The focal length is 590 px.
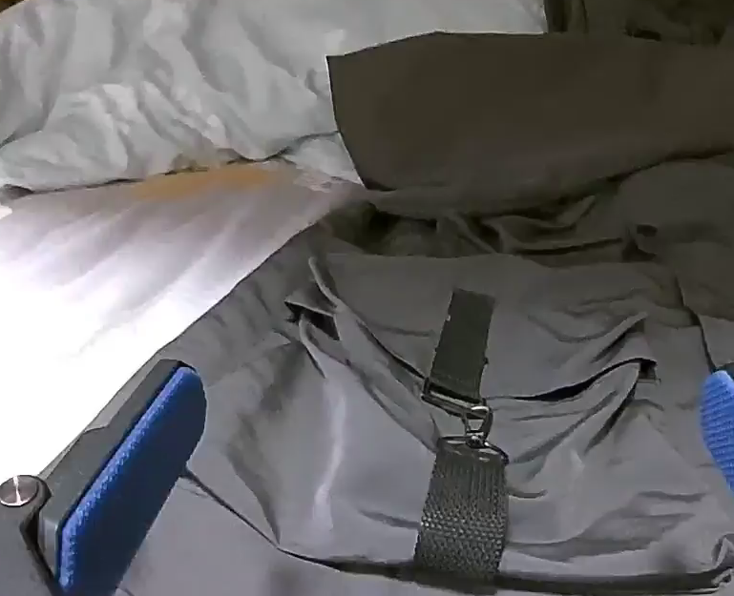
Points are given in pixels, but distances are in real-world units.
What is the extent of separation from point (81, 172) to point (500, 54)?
0.40m

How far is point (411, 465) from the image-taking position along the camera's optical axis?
0.19m

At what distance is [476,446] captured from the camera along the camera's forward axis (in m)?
0.22

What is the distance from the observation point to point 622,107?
1.530 feet

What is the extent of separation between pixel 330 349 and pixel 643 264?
209 mm

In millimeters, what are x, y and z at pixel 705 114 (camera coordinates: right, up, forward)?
(314, 163, 458)

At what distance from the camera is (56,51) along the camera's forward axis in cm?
55.6

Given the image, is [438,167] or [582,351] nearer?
[582,351]

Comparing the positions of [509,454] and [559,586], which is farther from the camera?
[509,454]

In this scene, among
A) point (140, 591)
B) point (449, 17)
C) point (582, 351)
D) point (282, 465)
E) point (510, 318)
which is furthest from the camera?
point (449, 17)

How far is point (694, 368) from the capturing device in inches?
10.22

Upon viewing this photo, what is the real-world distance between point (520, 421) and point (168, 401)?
0.17 metres

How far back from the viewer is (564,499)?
0.19 metres

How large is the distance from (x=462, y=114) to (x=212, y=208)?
0.738 ft

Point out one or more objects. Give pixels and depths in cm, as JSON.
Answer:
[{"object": "large dark grey jacket", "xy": [643, 284], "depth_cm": 32.3}, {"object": "light blue duvet", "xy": [118, 74], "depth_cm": 54.8}]

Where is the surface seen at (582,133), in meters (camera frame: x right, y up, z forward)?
(0.184, 0.138, 0.461)

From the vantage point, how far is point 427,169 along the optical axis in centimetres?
47.4

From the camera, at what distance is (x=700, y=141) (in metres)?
0.44
